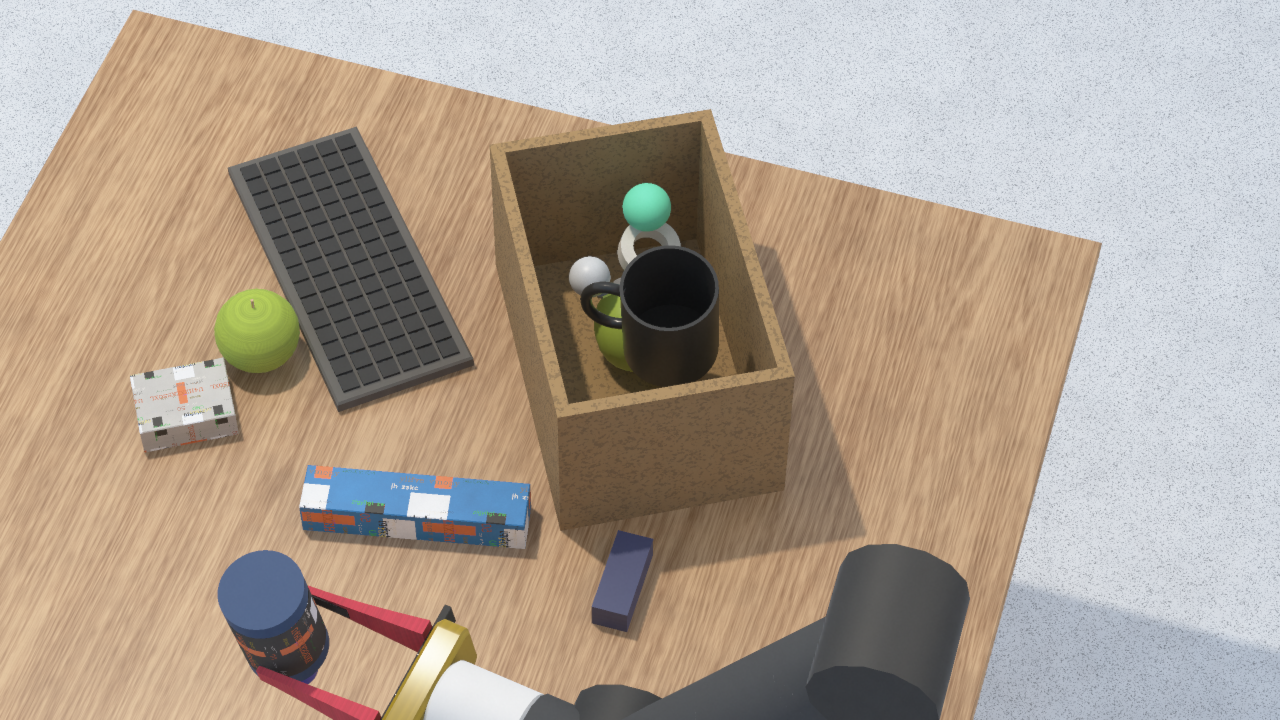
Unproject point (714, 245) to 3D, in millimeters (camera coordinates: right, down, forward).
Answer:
(67, -103, 2522)

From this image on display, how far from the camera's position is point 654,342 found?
236.1cm

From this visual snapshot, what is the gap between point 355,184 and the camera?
103.71 inches

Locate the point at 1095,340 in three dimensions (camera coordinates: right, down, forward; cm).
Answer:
(54.4, -2.3, 334.7)

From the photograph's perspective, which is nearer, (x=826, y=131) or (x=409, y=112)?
(x=409, y=112)

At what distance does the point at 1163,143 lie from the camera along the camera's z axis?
3.532 meters

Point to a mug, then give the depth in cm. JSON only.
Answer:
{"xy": [664, 314], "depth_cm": 245.7}

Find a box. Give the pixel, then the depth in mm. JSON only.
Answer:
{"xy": [184, 404], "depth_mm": 2462}

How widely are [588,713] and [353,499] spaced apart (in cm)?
47.6

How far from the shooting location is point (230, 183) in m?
2.652

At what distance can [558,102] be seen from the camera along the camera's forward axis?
11.689ft

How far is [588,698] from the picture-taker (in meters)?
2.002

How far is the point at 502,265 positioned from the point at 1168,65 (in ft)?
4.519

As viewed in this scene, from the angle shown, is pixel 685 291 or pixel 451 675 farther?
pixel 685 291

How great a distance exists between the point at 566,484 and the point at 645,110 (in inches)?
49.72

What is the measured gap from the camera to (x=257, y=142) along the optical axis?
2.682 metres

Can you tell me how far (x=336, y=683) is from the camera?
7.652 feet

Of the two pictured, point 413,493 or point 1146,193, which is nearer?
point 413,493

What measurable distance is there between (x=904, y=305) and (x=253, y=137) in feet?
2.116
